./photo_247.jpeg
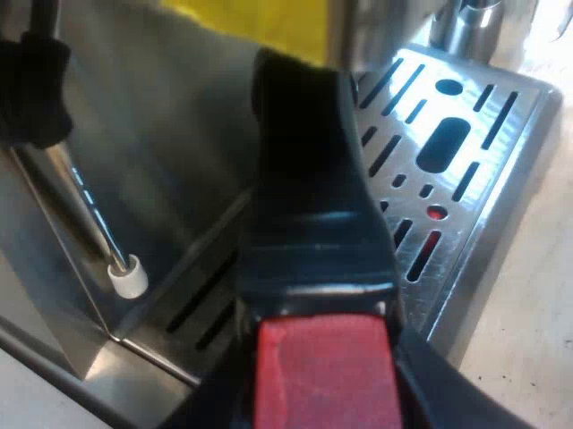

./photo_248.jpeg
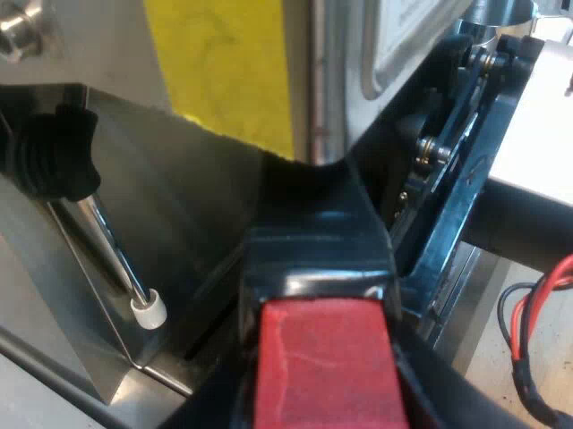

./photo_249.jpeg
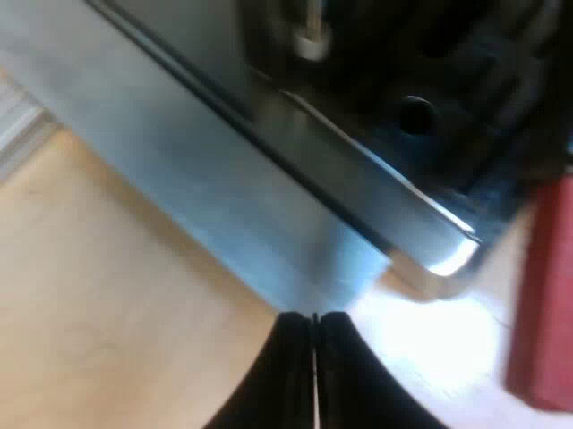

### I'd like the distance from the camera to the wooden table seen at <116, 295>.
About 11.2 inches.

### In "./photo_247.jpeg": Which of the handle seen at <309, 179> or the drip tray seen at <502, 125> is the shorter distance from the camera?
The handle.

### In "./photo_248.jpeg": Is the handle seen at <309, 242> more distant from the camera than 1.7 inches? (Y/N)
Y.

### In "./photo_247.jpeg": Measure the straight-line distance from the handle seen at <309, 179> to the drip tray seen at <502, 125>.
About 10.8 inches.

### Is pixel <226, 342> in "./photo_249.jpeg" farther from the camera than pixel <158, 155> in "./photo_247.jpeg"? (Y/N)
Y.

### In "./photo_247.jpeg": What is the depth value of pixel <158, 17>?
About 7.4 inches.

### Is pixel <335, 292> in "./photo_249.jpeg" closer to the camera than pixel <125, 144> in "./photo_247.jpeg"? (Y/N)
N.

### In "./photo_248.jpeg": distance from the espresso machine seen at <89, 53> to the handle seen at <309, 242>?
About 2.1 inches.

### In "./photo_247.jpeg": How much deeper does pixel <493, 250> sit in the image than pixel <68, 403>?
About 2.2 inches.

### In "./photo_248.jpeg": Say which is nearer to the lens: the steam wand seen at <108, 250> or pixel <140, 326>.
The steam wand seen at <108, 250>.

